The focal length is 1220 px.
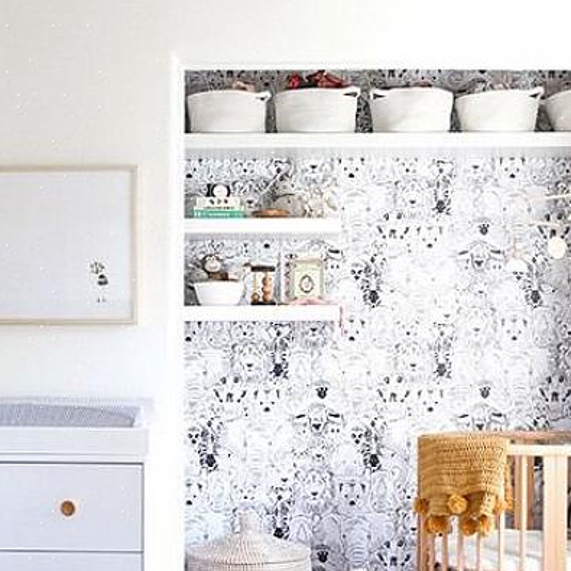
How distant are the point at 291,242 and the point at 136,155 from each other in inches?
38.6

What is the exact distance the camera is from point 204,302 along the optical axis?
4320 millimetres

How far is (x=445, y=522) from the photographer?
3777 millimetres

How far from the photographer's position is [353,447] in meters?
4.52

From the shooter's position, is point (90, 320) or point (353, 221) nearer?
point (90, 320)

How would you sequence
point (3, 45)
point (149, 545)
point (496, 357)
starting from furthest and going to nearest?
point (496, 357) → point (3, 45) → point (149, 545)

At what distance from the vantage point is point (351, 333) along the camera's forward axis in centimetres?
453

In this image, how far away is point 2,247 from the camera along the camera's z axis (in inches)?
144

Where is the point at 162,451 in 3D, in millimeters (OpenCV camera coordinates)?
(-365, 494, 3626)

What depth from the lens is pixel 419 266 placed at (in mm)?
4535

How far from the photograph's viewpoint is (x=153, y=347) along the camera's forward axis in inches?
144

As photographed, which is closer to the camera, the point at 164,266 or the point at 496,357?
the point at 164,266

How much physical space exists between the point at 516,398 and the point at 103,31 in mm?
2004

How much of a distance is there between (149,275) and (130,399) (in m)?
0.38

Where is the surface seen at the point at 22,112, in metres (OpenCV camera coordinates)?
(-0.79, -0.52, 3.70)

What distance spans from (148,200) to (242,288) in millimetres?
755

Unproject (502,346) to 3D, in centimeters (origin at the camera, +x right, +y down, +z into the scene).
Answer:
(80, 22, 452)

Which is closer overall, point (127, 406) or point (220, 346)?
point (127, 406)

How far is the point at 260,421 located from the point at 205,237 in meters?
0.71

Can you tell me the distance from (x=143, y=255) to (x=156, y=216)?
12 cm

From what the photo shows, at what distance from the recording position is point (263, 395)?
453 centimetres

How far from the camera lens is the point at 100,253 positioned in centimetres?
366

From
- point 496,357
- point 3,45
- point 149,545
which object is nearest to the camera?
point 149,545
